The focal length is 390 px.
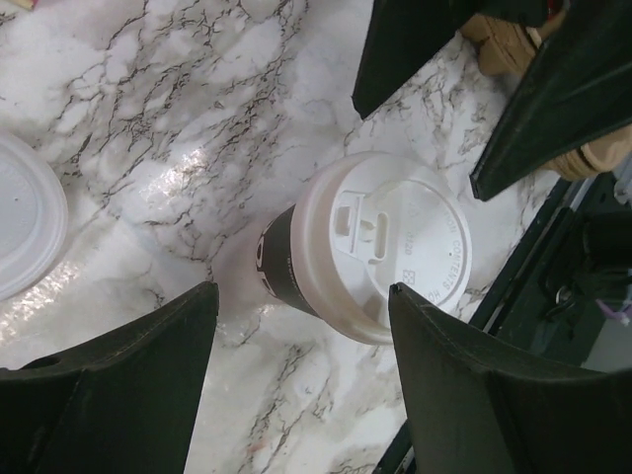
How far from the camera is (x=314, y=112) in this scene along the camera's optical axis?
0.297 metres

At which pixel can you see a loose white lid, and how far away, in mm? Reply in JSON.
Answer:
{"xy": [20, 227], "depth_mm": 203}

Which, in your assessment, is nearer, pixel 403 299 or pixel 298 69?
pixel 403 299

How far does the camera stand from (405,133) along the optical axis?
1.104 ft

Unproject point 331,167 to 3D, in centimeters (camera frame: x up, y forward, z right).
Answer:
(3.2, 16.8, 0.5)

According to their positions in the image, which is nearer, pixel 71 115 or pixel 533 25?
pixel 533 25

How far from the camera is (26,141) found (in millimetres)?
212

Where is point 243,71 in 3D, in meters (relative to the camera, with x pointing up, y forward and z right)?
(0.121, 0.273, -0.053)

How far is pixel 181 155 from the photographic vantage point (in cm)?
24.9

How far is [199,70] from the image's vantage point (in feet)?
0.850

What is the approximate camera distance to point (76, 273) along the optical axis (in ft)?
0.714

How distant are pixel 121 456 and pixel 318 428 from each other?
8.79 inches

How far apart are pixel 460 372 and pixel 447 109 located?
0.339 meters

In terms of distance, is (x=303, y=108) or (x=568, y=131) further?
(x=303, y=108)

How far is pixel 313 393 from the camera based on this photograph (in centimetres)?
27.8

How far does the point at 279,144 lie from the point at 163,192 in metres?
0.089

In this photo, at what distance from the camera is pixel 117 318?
22.5 cm

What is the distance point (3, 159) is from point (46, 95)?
0.176 feet
